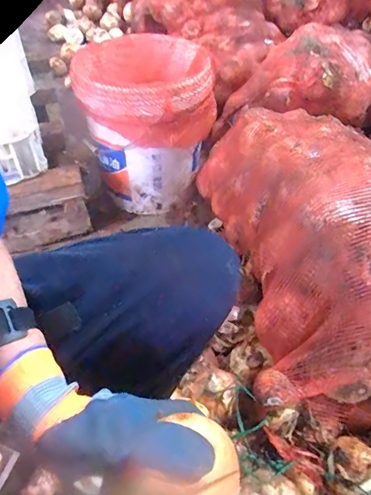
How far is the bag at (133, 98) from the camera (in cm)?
84.1
